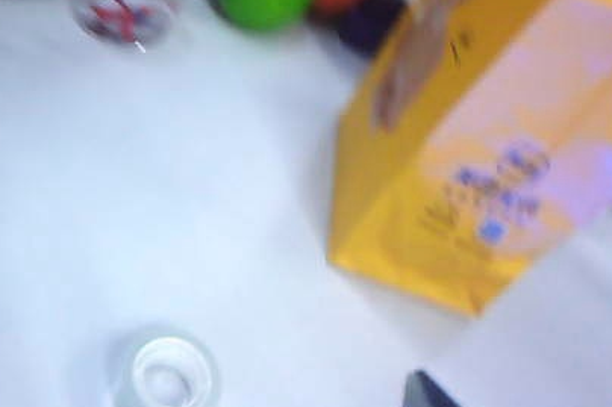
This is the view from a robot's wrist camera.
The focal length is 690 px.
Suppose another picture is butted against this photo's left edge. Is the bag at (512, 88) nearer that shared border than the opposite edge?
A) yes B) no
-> B
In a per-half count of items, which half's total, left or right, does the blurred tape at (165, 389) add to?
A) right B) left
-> B
